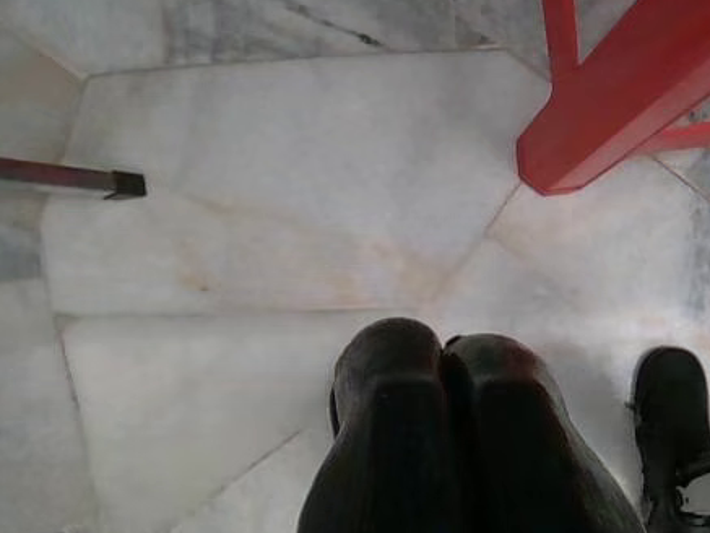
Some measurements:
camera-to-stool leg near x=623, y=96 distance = 467 millimeters
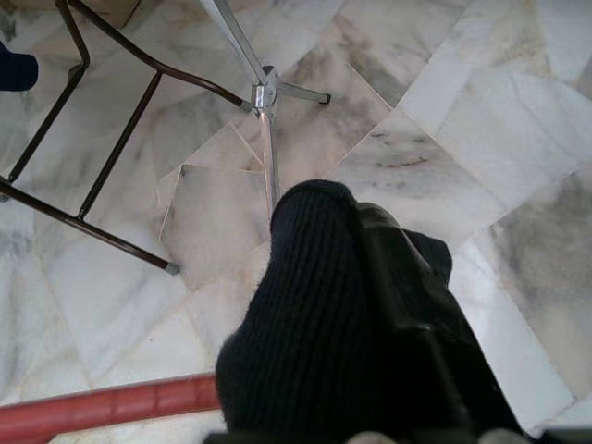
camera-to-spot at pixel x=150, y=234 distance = 909 millimeters
